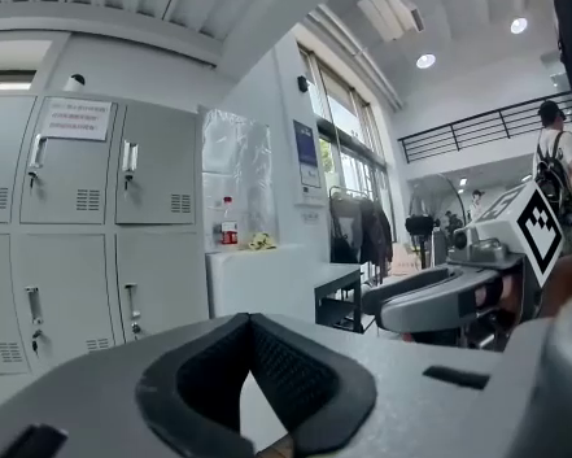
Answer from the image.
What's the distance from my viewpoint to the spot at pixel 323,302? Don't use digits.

one hundred seventy-two centimetres

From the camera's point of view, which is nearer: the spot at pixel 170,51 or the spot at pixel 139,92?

the spot at pixel 139,92

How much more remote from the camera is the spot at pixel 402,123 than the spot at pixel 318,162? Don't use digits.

three hundred thirty-two centimetres

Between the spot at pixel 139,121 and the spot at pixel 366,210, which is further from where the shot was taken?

the spot at pixel 366,210

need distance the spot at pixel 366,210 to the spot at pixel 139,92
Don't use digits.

two hundred sixteen centimetres

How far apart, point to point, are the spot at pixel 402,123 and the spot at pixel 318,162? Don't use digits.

five hundred thirty-one centimetres

